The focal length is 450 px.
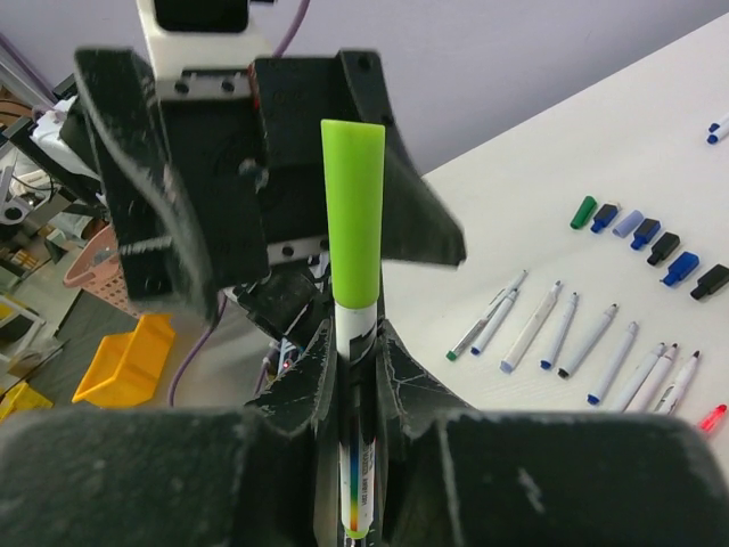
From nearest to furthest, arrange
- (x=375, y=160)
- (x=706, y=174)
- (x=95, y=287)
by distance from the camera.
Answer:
1. (x=375, y=160)
2. (x=706, y=174)
3. (x=95, y=287)

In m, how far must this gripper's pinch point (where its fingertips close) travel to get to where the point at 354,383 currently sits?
0.039

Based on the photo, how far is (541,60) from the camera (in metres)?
0.655

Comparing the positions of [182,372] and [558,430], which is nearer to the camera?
[558,430]

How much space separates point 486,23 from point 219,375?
2.147ft

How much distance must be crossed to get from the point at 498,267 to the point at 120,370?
610 mm

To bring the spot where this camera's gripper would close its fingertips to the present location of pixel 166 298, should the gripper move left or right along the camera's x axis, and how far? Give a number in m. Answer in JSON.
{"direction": "left", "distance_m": 0.072}

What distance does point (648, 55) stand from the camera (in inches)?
23.82

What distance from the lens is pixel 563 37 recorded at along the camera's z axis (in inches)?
24.93

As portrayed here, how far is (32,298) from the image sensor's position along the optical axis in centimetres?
473.5

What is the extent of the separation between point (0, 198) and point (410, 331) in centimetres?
60.2

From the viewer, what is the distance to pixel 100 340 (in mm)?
3268

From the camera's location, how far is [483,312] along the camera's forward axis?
1.606ft

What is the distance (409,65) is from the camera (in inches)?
25.91

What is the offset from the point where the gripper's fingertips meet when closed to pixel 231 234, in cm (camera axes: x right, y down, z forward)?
(-5.6, -3.5, 4.4)

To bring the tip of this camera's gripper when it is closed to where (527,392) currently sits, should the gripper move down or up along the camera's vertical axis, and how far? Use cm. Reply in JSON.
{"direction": "down", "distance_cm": 9.1}

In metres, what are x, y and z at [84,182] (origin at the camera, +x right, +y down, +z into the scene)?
(-0.299, -0.099, 0.472)

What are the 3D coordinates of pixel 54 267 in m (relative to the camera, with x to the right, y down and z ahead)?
(-3.608, -0.090, 5.119)

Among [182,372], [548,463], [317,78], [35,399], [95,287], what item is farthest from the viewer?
[35,399]

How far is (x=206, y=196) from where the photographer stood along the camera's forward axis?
0.189 m

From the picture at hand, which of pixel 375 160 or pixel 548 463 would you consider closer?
pixel 548 463

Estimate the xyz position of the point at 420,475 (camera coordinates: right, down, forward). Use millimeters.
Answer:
(7, 24, 54)

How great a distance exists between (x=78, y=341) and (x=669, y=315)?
409.0cm

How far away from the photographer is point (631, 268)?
16.68 inches

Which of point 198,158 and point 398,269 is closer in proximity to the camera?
point 198,158

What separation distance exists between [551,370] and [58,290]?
530.7 centimetres

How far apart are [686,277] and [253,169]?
1.271 ft
